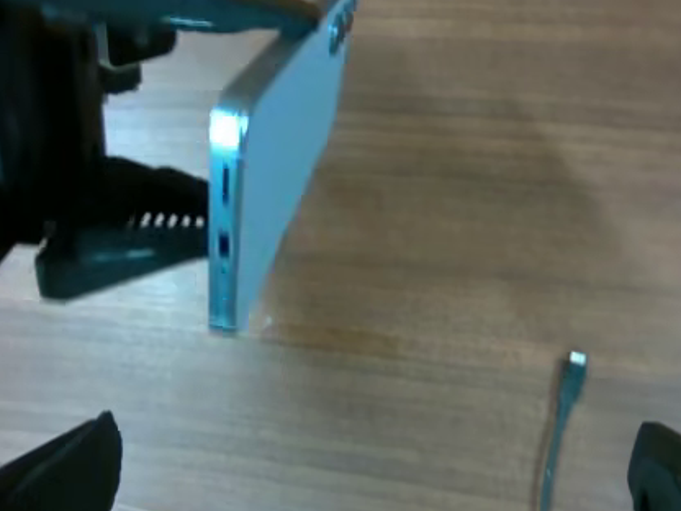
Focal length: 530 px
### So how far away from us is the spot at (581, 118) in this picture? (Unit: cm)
32.1 cm

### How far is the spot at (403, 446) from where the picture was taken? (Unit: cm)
32.7 cm

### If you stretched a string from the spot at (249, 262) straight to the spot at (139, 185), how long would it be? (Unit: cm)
8.1 cm

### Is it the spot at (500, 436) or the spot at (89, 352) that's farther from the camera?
the spot at (89, 352)

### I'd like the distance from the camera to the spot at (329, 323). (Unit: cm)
34.1 cm

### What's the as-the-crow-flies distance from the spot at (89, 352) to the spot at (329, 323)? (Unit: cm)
16.8 cm

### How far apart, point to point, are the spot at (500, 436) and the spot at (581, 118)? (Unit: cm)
20.3 cm

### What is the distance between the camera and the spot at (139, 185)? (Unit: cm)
20.0 cm

